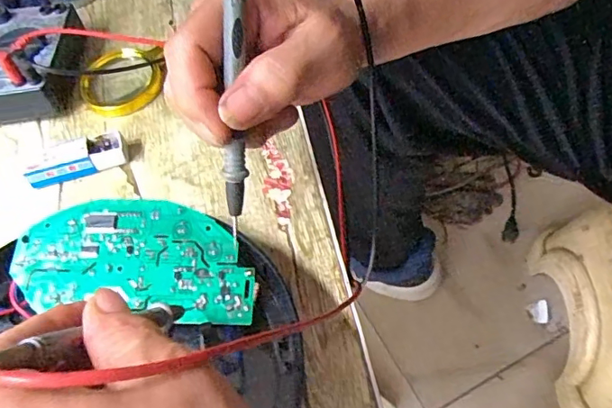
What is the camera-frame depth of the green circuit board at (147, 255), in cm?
30.4
